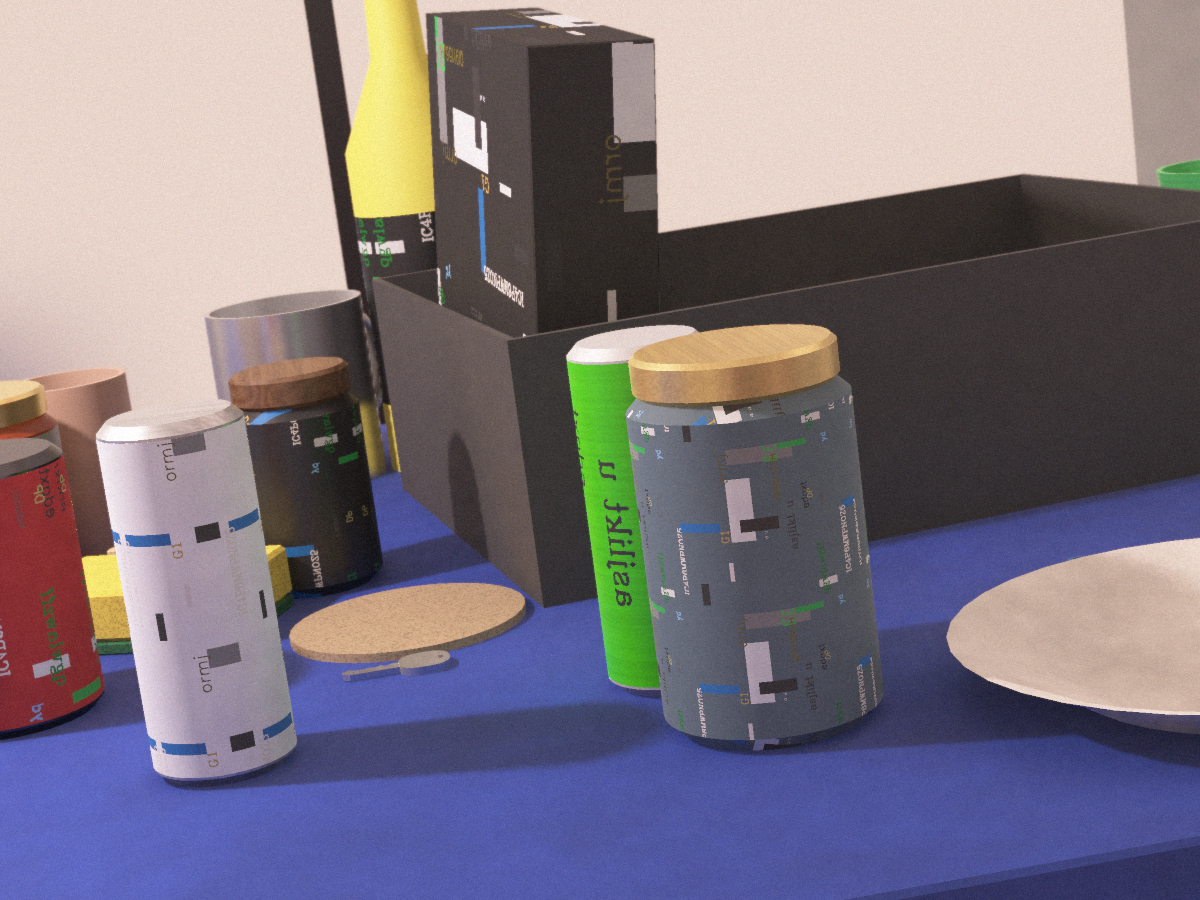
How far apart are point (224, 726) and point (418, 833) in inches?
4.04

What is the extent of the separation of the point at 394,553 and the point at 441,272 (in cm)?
17.4

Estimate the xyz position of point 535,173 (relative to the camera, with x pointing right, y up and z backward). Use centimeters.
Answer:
(-2.9, 12.5, -103.4)

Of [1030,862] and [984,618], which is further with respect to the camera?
[984,618]

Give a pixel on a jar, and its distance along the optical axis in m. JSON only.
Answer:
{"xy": [754, 536], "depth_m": 0.766}

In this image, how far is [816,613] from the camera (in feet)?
2.542

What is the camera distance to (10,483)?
89.6 cm

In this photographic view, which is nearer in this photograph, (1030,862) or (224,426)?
(1030,862)

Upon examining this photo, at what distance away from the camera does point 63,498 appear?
922 millimetres

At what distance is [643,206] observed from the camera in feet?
3.457

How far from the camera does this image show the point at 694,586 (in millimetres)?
777

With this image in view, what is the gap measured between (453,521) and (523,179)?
20.2cm

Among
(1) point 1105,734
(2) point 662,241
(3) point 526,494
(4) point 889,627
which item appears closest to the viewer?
(1) point 1105,734

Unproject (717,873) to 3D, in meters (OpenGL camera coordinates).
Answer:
(0.035, -0.127, -0.687)

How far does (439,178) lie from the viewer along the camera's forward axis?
3.973ft

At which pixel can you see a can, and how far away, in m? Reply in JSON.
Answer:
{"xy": [197, 591], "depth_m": 0.806}

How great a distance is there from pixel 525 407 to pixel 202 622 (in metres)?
0.223

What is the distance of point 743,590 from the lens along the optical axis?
2.526 feet

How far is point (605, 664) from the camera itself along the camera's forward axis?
35.81 inches
